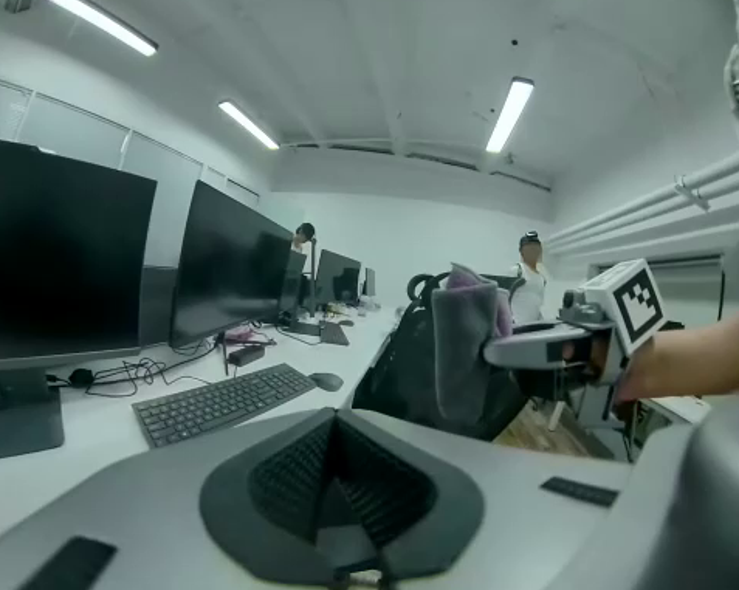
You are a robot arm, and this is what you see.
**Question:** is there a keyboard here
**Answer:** yep

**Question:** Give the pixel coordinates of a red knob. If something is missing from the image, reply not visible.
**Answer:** not visible

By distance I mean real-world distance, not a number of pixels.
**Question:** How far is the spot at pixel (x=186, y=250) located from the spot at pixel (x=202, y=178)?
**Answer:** 3.47 meters

